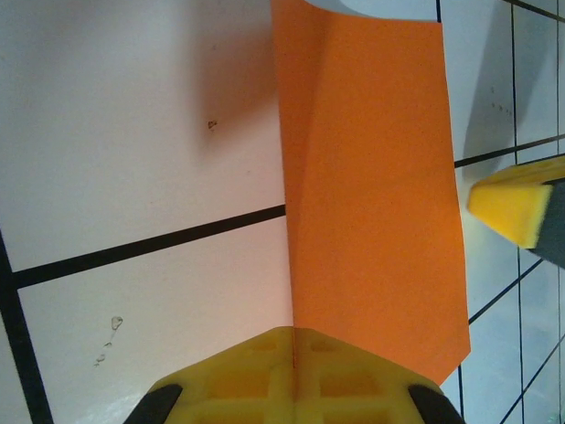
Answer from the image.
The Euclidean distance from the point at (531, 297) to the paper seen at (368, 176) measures 23.7 cm.
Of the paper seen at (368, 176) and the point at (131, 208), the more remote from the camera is the paper seen at (368, 176).
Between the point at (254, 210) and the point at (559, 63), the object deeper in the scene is the point at (559, 63).
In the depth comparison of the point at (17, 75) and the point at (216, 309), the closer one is the point at (17, 75).
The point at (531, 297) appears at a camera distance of 29.6 cm.
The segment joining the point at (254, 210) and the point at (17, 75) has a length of 7.1 cm.
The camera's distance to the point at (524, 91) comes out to 26.5 cm.
